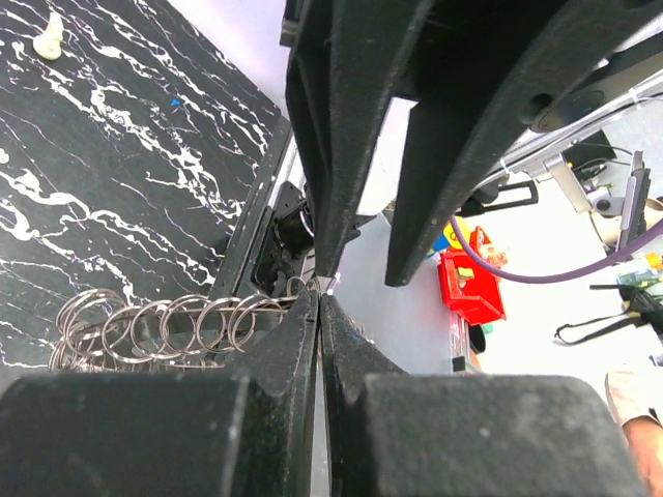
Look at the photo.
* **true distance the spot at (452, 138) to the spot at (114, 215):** 378 mm
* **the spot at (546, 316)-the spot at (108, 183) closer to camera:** The spot at (108, 183)
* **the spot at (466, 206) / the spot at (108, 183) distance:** 1699 mm
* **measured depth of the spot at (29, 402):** 33 mm
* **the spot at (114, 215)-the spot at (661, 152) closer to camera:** The spot at (114, 215)
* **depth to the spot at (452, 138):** 126 mm
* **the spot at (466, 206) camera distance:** 1863 mm
